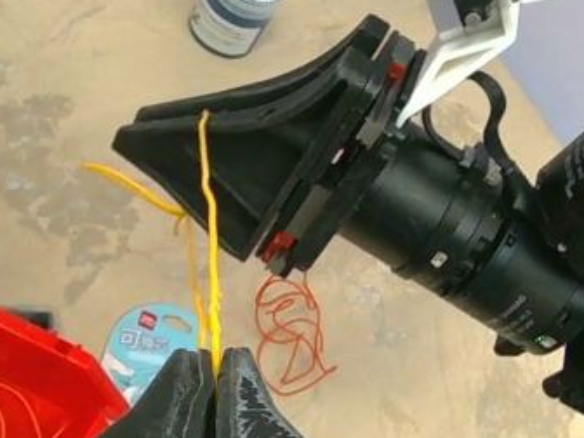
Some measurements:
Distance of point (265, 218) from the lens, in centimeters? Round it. 31 cm
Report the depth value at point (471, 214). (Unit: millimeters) 288 mm
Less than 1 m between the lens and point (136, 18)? yes
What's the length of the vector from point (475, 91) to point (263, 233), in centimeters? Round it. 55 cm
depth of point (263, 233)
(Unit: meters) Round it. 0.32 m
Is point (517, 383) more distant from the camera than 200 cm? no
